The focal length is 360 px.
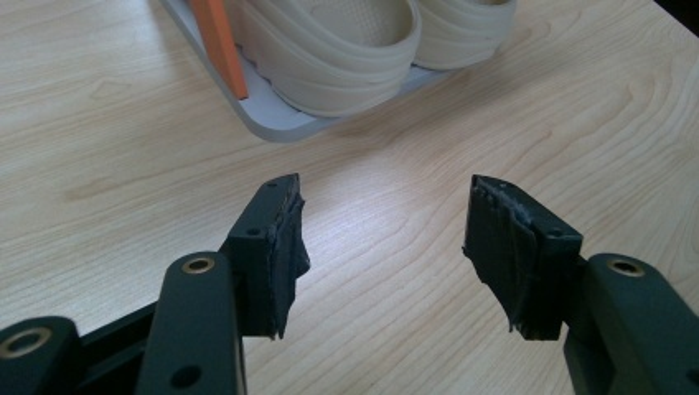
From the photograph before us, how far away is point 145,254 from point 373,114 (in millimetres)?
159

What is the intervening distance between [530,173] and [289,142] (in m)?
0.170

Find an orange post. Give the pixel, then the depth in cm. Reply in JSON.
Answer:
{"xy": [220, 43], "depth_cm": 18.9}

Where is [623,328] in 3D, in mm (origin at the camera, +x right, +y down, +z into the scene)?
(42, 20, 55)

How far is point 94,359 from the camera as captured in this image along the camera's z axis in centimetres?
6.1

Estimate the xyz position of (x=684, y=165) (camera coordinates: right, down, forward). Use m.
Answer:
(0.288, -0.028, 0.306)

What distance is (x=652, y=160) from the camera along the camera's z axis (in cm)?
29.8

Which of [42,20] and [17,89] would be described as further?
[42,20]

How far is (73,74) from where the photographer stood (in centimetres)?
20.1

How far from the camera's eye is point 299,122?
8.30 inches

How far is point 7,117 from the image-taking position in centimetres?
18.1

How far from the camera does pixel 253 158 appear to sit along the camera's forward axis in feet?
0.672

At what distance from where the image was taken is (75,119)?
0.189 metres

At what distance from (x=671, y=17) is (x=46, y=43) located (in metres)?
0.636

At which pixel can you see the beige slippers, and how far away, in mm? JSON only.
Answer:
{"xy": [330, 50], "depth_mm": 178}

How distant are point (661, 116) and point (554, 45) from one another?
118mm

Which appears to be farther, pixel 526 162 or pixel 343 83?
pixel 526 162

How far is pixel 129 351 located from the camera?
6.4cm

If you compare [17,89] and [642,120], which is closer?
[17,89]
